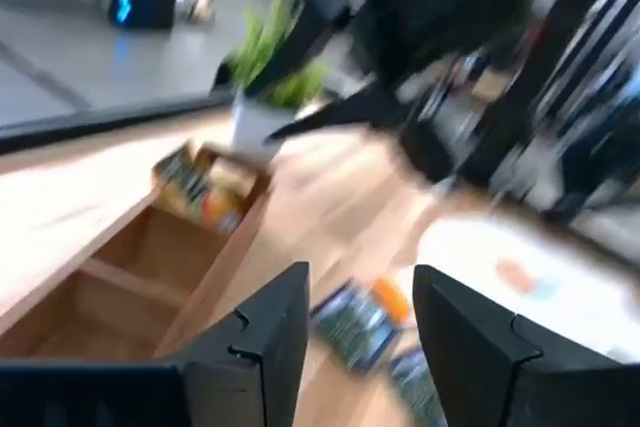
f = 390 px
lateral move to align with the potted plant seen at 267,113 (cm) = left 8.7
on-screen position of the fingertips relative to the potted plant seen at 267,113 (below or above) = below
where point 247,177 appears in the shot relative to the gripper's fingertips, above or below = above
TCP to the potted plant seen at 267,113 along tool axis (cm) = 35.0
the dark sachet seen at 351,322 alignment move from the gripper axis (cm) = right 0.3; down 14.0
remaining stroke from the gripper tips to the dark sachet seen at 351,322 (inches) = 7.1
